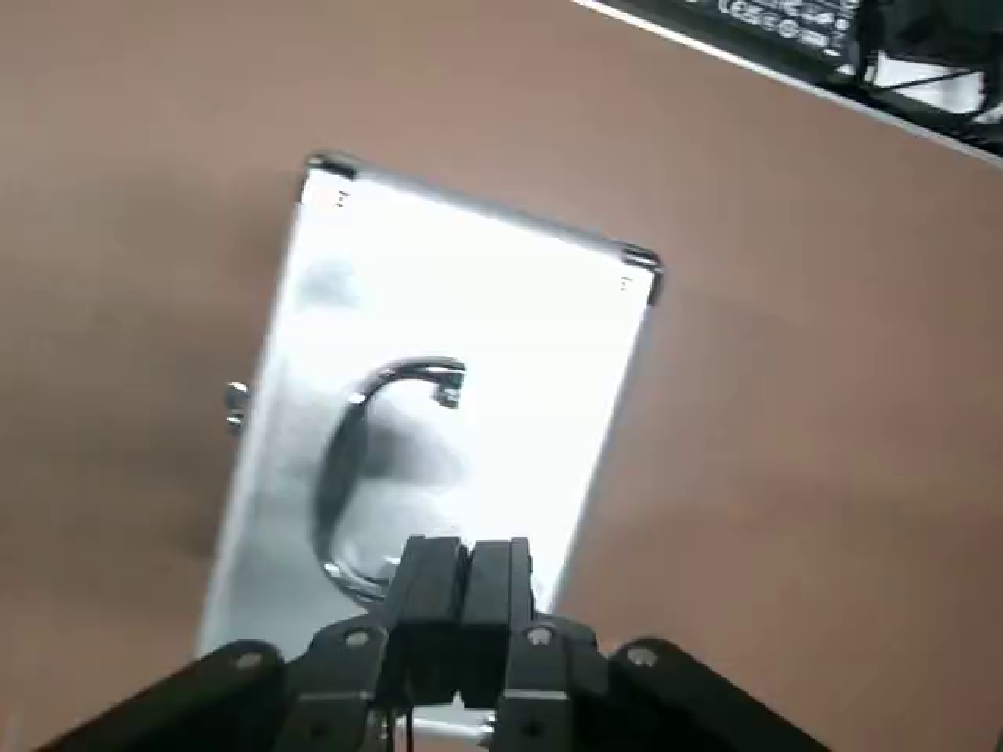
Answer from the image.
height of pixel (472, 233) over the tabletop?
11.4cm
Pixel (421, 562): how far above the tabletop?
28.6cm
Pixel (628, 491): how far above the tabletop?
0.0cm
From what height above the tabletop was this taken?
41.4cm
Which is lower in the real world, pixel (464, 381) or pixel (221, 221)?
pixel (221, 221)
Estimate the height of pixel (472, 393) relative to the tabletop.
11.6cm
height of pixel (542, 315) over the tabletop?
11.7cm
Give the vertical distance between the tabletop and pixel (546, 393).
11.8cm
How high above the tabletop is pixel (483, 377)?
11.6cm
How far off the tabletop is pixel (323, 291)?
11.3cm
